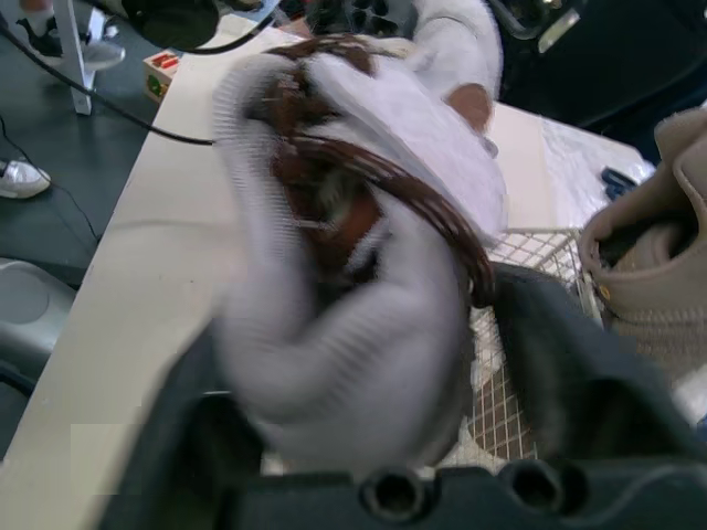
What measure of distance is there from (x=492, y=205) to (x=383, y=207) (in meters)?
0.027

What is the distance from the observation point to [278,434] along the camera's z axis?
6.4cm

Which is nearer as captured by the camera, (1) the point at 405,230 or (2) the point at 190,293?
(1) the point at 405,230

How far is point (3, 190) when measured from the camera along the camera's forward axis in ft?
3.495

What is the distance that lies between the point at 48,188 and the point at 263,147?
4.340 ft

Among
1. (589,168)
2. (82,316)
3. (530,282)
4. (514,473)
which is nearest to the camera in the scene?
(514,473)

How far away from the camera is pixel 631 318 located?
0.196m

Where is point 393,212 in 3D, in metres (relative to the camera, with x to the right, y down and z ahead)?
(0.007, -0.009, 0.073)

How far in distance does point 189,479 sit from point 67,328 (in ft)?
1.003

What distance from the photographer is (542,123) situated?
2.421ft

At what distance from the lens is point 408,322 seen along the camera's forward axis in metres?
0.065

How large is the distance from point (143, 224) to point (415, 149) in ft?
1.163

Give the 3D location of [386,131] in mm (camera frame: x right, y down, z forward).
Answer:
(6, -24, 77)

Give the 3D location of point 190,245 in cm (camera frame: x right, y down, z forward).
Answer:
(-14.4, -1.7, 37.7)

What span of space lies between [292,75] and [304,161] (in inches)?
0.76

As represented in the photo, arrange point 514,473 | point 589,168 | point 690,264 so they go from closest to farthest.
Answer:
point 514,473 < point 690,264 < point 589,168

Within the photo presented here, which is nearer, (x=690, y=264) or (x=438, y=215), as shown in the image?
(x=438, y=215)

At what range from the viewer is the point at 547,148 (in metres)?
0.691

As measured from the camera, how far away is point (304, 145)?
0.256 feet

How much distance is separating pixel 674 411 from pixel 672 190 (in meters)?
0.180

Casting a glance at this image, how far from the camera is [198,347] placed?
0.067 metres

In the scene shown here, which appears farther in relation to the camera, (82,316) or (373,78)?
(82,316)

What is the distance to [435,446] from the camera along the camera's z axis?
0.074 metres
